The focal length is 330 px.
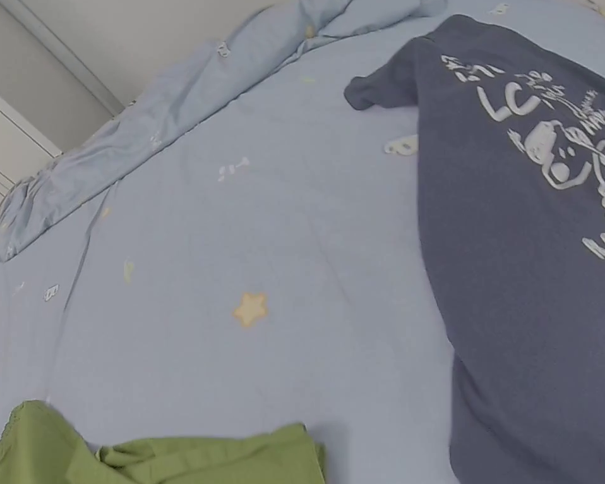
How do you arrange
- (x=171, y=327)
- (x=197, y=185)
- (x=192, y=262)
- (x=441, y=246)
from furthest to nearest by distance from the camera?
(x=197, y=185), (x=192, y=262), (x=171, y=327), (x=441, y=246)

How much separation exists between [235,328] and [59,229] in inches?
25.90

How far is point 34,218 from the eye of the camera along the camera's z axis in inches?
29.10

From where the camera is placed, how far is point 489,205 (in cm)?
25.2

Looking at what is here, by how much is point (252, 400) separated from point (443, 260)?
0.175 meters

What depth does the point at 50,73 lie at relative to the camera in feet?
3.910

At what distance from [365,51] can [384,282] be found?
0.465m

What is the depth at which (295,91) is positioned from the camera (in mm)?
543

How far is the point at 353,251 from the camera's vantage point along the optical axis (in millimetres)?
287

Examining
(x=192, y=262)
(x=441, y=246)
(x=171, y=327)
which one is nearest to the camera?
(x=441, y=246)

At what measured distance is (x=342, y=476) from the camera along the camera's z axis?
169 mm

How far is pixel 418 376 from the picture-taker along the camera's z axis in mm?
199

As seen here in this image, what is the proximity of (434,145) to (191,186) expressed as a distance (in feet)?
1.079

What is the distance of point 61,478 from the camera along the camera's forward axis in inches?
7.85

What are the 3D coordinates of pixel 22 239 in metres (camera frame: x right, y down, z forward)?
(-0.784, -0.059, 0.738)

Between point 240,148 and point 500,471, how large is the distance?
18.57 inches

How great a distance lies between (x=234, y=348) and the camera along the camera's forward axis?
0.857 ft

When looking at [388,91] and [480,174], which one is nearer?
[480,174]

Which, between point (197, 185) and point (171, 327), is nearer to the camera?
point (171, 327)

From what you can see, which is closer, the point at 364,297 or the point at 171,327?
the point at 364,297

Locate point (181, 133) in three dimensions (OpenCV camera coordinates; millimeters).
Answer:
(-227, -224, 630)

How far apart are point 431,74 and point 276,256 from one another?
0.808 ft

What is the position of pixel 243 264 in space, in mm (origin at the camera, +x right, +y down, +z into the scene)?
(-58, 21, 325)
